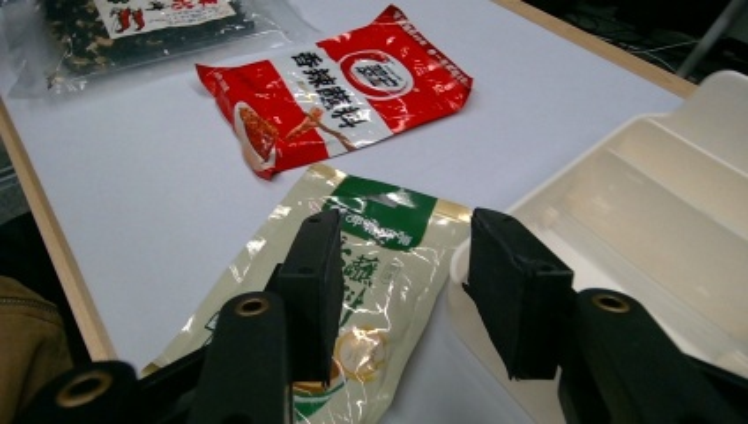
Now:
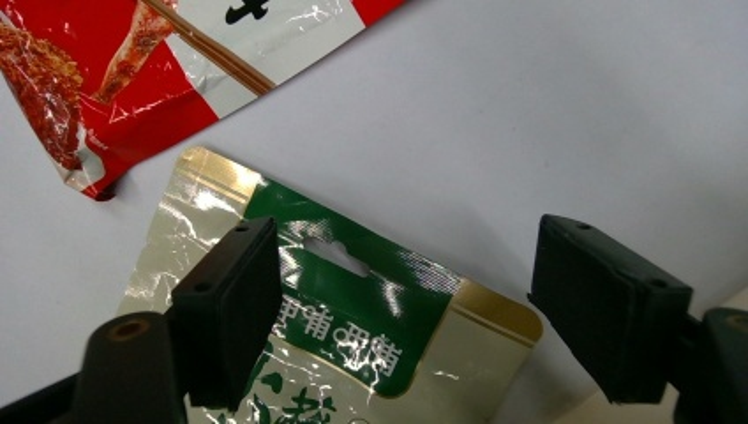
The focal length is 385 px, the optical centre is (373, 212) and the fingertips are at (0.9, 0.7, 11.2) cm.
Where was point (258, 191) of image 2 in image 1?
[345, 179]
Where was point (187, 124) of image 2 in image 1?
[317, 155]
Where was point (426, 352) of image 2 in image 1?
[423, 234]
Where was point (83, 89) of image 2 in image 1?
[279, 135]
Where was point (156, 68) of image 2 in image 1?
[310, 134]
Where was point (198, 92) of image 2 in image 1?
[325, 144]
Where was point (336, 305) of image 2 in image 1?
[380, 219]
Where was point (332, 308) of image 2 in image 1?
[378, 220]
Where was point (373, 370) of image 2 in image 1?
[398, 244]
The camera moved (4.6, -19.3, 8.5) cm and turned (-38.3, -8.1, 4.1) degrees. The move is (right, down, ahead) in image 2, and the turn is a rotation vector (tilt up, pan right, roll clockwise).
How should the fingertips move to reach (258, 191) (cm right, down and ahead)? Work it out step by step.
In image 1: (345, 179)
Lens distortion: small
Corrected for the turn = (345, 179) rotated by (38.3, 8.1, -4.1) degrees = (387, -148)
Parallax in y = -148 - 191 = -339 px
Pixels from centre = -148 - 212 = -360 px
Depth = (focal length · move down - pixels from centre · move ahead) / parallax = (385 · (-19.3) - (-360) · 8.5) / (-339) = (-7430.5 - (-3060)) / (-339) = -4370.5 / (-339) = 12.9 cm
Right of the camera = (x - centre x) · depth / focal length = (258 - 373) · 12.9 / 385 = -3.9 cm
Down from the camera = (y - centre y) · depth / focal length = (191 - 212) · 12.9 / 385 = -0.7 cm
From the fingertips = (right, down, depth) - fingertips = (-3.9, -0.7, 12.9) - (0.9, 0.7, 11.2) = (-4.8, -1.4, 1.7) cm
Would closing now pinch that exact spot? no
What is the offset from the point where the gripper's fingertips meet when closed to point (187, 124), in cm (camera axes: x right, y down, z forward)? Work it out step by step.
In image 1: (317, 155)
Lens distortion: small
Corrected for the turn = (317, 155) rotated by (38.3, 8.1, -4.1) degrees = (344, -188)
Parallax in y = -188 - 124 = -312 px
Pixels from centre = -188 - 212 = -400 px
Depth = (focal length · move down - pixels from centre · move ahead) / parallax = (385 · (-19.3) - (-400) · 8.5) / (-312) = (-7430.5 - (-3400)) / (-312) = -4030.5 / (-312) = 12.9 cm
Right of the camera = (x - centre x) · depth / focal length = (187 - 373) · 12.9 / 385 = -6.2 cm
Down from the camera = (y - centre y) · depth / focal length = (124 - 212) · 12.9 / 385 = -2.9 cm
From the fingertips = (right, down, depth) - fingertips = (-6.2, -2.9, 12.9) - (0.9, 0.7, 11.2) = (-7.1, -3.6, 1.7) cm
Would closing now pinch that exact spot? no
